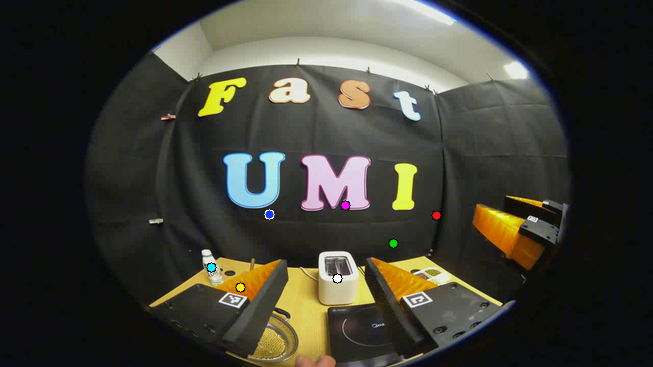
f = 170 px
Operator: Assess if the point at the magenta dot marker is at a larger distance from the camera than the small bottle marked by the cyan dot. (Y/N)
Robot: Y
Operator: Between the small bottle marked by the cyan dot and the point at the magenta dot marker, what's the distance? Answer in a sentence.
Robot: That's roughly 683 millimetres.
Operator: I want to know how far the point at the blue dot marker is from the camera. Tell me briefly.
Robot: 775 millimetres from the camera.
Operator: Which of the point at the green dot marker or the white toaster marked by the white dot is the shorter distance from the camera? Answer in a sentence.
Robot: The white toaster marked by the white dot sits closer.
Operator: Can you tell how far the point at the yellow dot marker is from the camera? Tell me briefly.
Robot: Depth: 80 millimetres.
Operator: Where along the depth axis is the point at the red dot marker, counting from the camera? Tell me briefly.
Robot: About 849 millimetres.
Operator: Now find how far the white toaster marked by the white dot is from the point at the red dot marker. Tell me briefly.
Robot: About 814 millimetres.
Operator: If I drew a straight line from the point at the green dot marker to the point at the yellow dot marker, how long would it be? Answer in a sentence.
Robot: That's roughly 908 millimetres.
